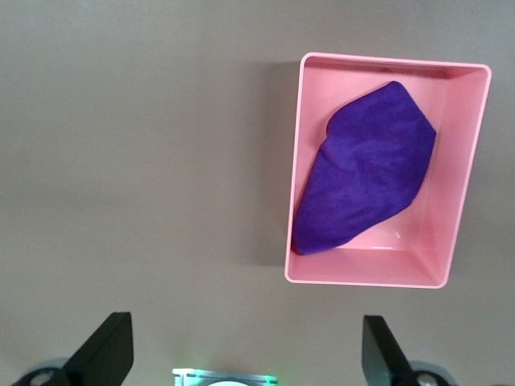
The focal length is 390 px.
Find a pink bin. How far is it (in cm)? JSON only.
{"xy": [406, 250], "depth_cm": 66.8}
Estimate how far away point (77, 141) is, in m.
0.604
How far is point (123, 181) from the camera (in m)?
0.624
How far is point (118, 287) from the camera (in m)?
0.682
